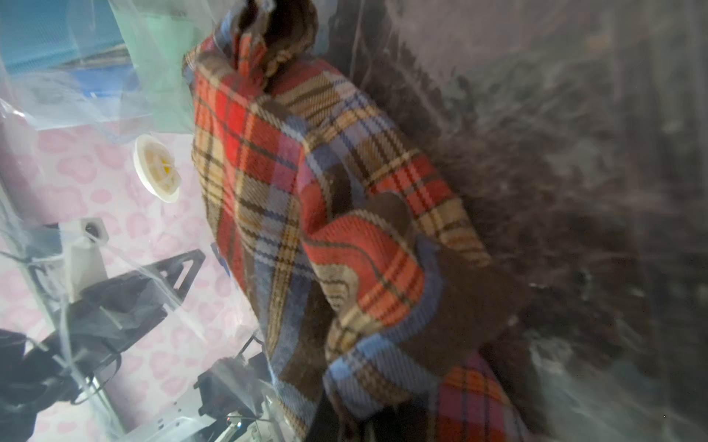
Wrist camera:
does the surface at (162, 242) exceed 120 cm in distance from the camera nope
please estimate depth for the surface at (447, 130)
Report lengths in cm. The depth is 8.6 cm.
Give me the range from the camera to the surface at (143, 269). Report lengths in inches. I'd say 11.2 in.
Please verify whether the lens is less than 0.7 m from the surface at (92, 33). yep
